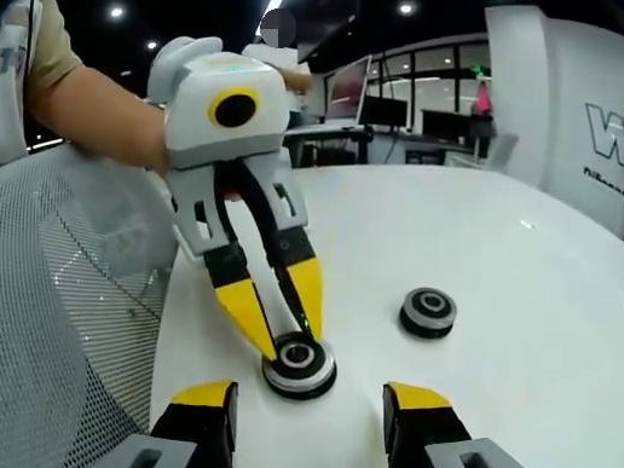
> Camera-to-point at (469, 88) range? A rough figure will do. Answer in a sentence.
The point at (469, 88) lies at roughly 245 cm from the camera.
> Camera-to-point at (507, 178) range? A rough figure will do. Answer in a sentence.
The point at (507, 178) lies at roughly 82 cm from the camera.
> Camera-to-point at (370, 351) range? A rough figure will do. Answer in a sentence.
The point at (370, 351) lies at roughly 15 cm from the camera.
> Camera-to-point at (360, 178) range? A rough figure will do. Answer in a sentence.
The point at (360, 178) lies at roughly 58 cm from the camera.
